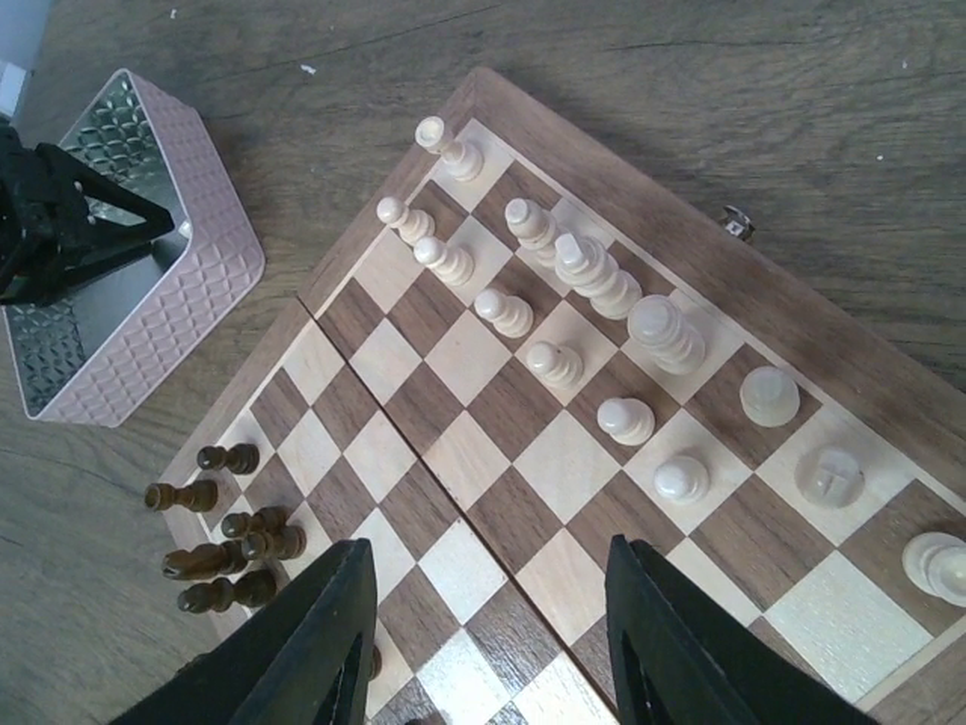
The side offset from the fingertips to the pawn at (510, 316) works out to 0.3 inches right.
The gripper's remaining advance to be level with the board at (400, 423) is 5.8 inches.
The z-distance from the camera to the pawn at (510, 316) is 8.8 inches.
To reach the board at (400, 423), the hand has to go left.
